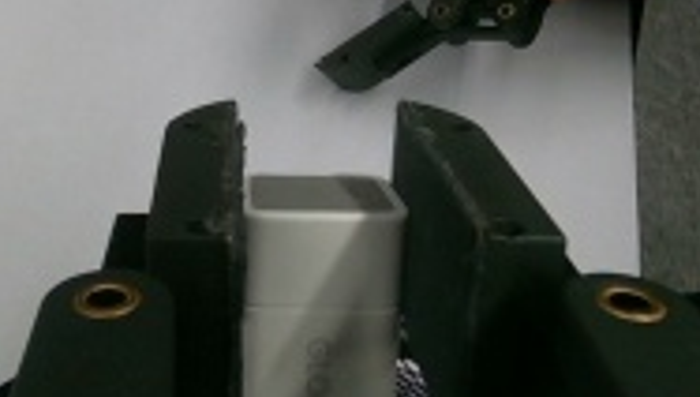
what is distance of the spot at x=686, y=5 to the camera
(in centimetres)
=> The camera is 141.6 cm from the spot at x=686, y=5.
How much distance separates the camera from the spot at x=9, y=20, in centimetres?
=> It's 28.4 cm away.
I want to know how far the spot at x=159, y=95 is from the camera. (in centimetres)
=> Roughly 28.4 cm.
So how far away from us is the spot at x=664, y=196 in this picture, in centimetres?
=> I'd say 117.8 cm.
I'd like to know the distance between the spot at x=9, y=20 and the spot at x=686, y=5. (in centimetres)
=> roughly 135.0 cm
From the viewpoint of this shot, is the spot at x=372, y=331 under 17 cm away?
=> yep
